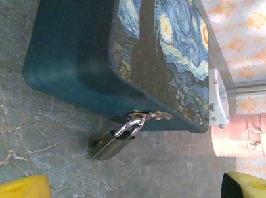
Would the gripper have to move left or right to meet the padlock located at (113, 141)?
left

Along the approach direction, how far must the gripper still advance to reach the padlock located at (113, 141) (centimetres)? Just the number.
9.8

